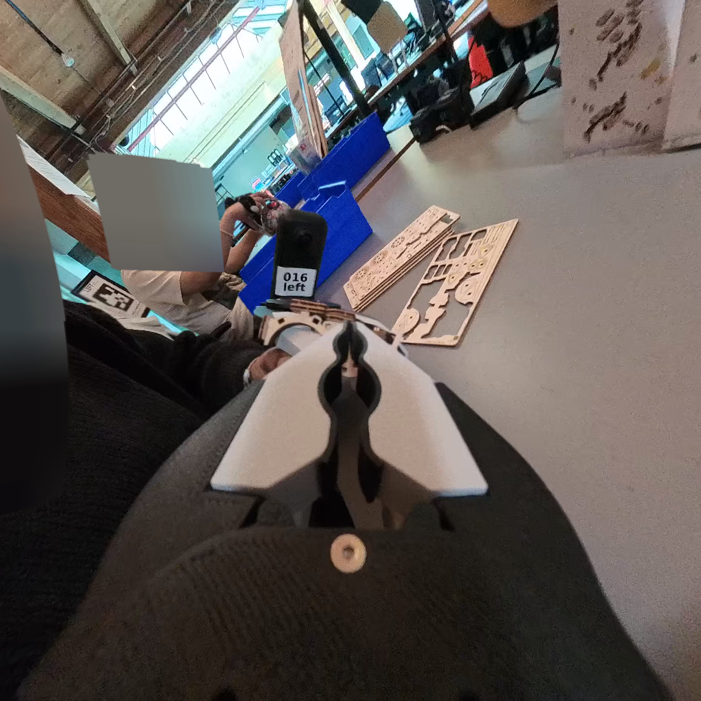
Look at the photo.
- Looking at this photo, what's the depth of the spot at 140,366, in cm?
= 31.9
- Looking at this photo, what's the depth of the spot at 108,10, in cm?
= 359.6
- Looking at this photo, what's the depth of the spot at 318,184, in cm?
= 89.6
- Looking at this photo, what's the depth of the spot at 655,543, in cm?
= 12.3
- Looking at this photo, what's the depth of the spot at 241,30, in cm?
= 463.3
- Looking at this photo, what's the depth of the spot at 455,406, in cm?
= 8.5
